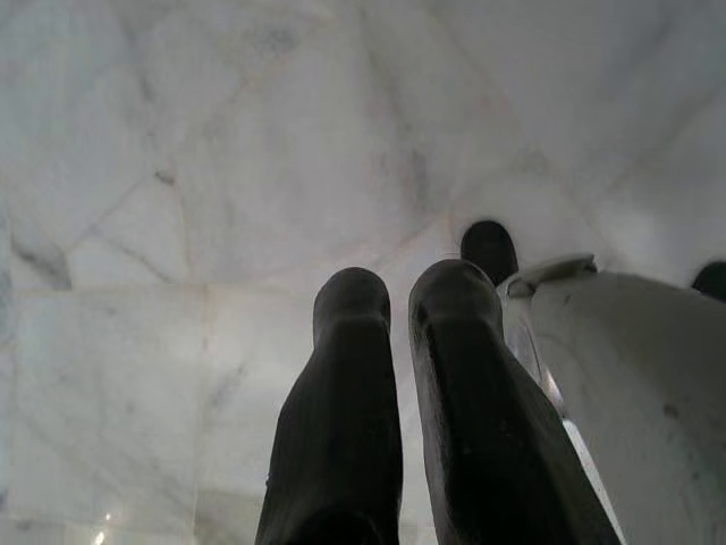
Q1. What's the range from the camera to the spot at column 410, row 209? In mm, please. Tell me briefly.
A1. 619 mm from the camera.

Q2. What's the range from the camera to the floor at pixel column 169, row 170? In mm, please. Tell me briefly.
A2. 659 mm from the camera.

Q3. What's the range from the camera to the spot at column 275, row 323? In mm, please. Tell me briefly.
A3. 665 mm from the camera.

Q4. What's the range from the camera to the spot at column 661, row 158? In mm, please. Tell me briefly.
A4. 576 mm from the camera.

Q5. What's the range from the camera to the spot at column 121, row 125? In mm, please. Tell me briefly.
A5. 662 mm from the camera.

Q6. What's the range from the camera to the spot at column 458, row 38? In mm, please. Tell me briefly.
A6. 591 mm from the camera.

